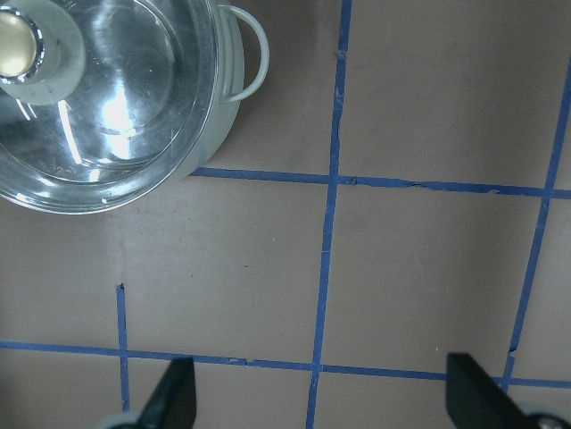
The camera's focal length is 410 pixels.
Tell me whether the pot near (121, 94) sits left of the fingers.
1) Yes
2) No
1
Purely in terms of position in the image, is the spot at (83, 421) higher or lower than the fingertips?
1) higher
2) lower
2
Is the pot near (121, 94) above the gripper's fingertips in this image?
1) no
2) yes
2
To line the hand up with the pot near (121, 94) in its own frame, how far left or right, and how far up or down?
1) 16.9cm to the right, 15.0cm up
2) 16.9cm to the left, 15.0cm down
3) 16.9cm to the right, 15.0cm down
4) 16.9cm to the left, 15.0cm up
4
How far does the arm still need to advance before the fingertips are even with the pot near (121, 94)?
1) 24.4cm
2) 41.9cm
1
